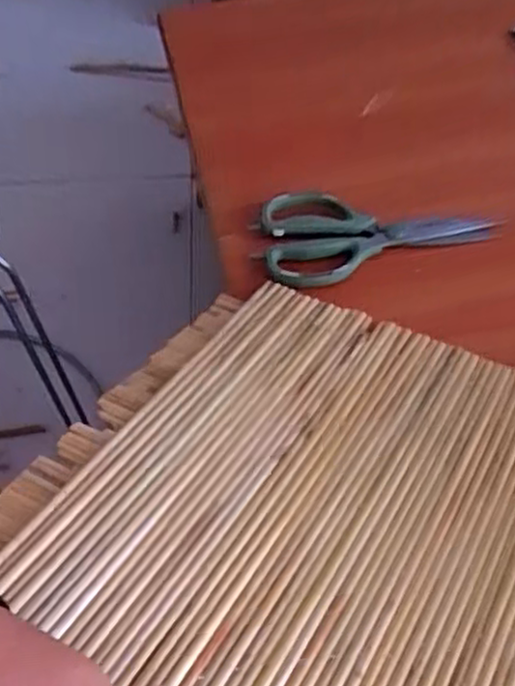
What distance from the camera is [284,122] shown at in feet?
2.597

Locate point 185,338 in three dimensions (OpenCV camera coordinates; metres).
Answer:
(-0.056, 0.002, 0.576)

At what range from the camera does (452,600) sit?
1.279 ft

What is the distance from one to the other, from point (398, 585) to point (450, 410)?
6.60 inches

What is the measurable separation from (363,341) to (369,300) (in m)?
0.057

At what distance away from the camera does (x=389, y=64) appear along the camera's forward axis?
83.1cm

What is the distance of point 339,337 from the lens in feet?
1.903

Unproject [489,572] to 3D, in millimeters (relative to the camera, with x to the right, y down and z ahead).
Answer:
(142, 140, 409)

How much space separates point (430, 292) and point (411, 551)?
0.275m

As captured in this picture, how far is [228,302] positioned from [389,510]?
0.824 feet

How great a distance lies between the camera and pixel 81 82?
133.0 centimetres

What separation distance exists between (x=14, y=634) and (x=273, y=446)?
0.810 feet

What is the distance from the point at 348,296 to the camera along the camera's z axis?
2.072ft

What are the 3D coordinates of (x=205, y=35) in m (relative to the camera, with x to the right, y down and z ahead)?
(-0.054, -0.312, 0.863)

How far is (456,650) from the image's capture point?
1.190ft

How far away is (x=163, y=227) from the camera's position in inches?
43.38

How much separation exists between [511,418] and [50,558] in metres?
0.339

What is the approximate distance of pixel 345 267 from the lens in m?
0.651
